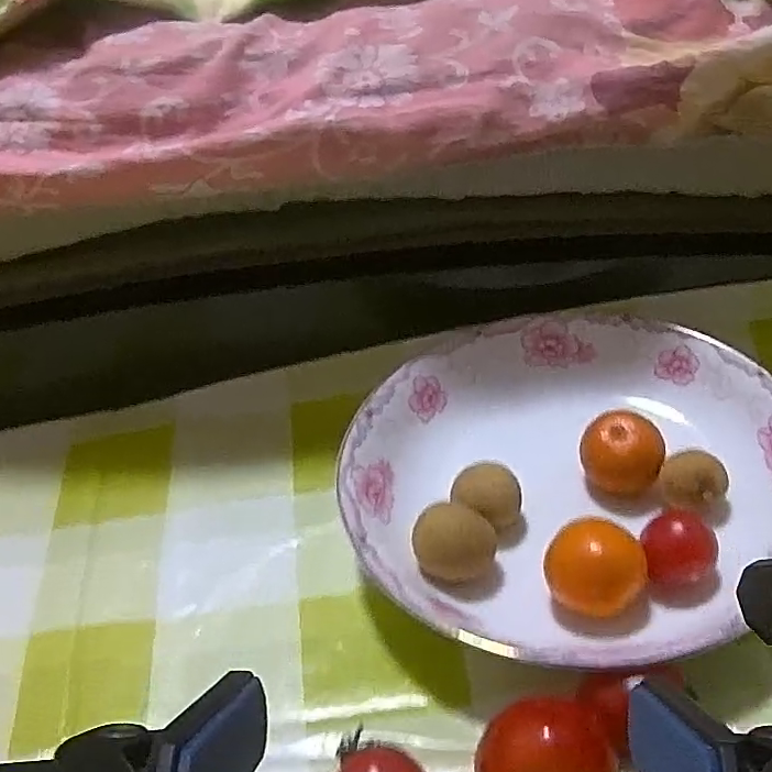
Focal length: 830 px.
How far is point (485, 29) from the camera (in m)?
0.308
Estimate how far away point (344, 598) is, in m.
0.297
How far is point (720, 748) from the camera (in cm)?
10.7
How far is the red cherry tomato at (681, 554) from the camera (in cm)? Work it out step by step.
True size ≈ 2.6 cm
Opposite edges: (671, 510), (689, 585)
Size in pixels = √((689 − 671)² + (585 − 510)²) = 77 px
Distance from the camera = focal length × true size / size in pixels = 830 × 2.6 / 77 = 28.0 cm
